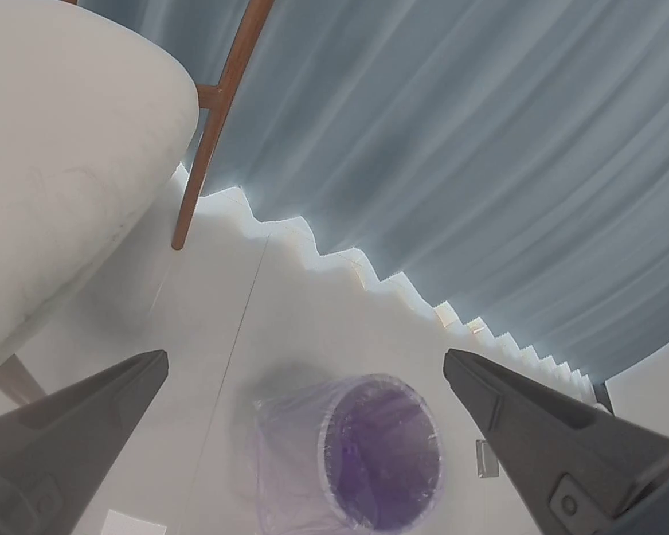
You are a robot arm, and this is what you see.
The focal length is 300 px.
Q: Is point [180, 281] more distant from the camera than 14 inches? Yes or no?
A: Yes
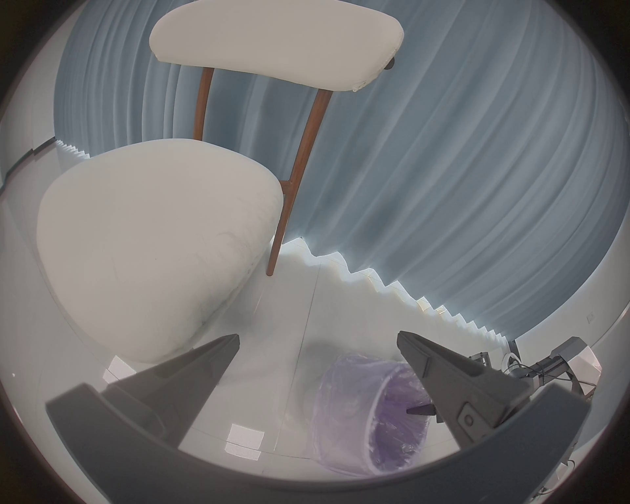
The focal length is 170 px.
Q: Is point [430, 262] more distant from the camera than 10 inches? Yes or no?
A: Yes
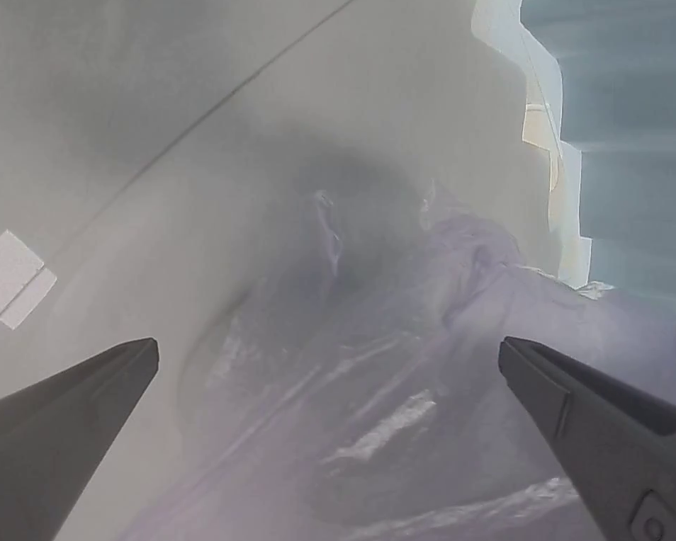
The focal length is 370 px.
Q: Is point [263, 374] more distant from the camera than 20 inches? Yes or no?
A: No
